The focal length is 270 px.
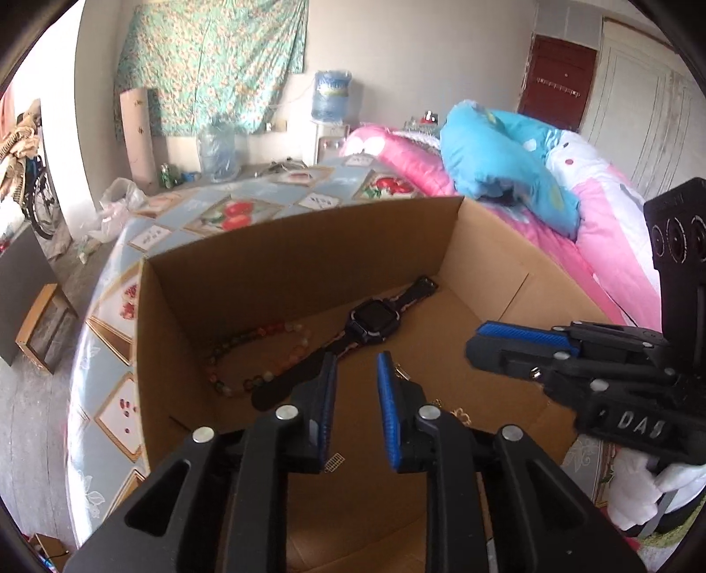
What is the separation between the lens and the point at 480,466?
0.210 feet

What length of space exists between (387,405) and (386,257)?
182 mm

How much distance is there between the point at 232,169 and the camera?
156.5 cm

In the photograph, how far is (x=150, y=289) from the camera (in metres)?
0.138

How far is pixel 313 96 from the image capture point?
4.849ft

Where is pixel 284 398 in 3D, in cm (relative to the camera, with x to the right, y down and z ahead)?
(-5.2, 7.5, 19.2)

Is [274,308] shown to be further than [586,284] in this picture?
No

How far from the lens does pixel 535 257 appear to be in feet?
0.633

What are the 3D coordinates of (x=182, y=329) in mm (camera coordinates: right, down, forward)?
(-138, 25, 188)

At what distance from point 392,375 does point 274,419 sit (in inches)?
1.84

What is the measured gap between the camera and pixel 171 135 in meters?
1.290

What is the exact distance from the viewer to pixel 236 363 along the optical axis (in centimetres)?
20.7

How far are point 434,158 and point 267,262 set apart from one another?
1.802 feet

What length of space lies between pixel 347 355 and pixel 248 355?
84mm

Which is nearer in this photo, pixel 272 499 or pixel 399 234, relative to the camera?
pixel 272 499

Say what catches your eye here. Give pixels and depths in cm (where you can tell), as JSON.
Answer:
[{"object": "blue pillow", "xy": [498, 163], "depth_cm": 36.9}, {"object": "open cardboard box", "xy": [246, 268], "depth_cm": 18.9}, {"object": "desk", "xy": [110, 317]}]

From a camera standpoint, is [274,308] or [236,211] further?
[236,211]

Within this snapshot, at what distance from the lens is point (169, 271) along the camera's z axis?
0.156 m
